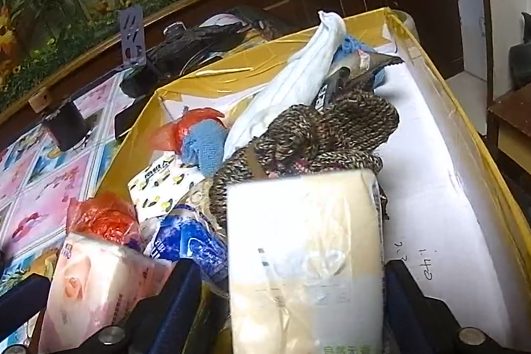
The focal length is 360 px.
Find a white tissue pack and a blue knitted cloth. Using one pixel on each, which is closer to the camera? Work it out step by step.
White tissue pack: at (305, 267), depth ≈ 10.3 cm
Blue knitted cloth: at (203, 146), depth ≈ 21.0 cm
Compare the depths: 10.3 < 21.0
Closer to the camera: white tissue pack
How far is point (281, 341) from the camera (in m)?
0.097
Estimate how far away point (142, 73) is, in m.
0.460
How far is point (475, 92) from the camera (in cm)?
145.5
